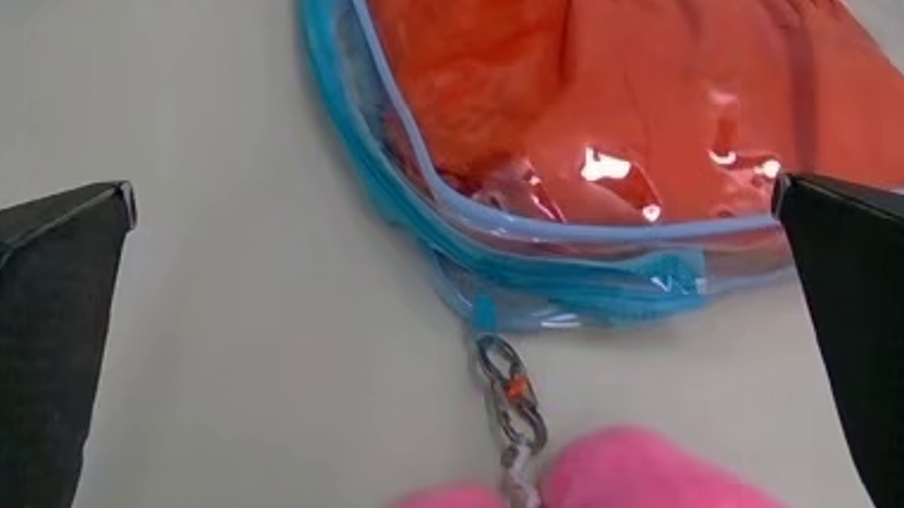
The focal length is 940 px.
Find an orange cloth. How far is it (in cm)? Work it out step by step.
Pixel: (615, 48)
Edge pixels: (396, 80), (847, 13)
Apparent size = √((847 − 396)² + (80 − 13)²) = 456 px
Actual size ≈ 15.1 cm
Distance = focal length × actual size / apparent size = 940 × 15.1 / 456 = 31.1 cm
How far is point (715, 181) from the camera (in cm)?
25.1
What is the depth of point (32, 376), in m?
0.074
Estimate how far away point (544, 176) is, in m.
0.252
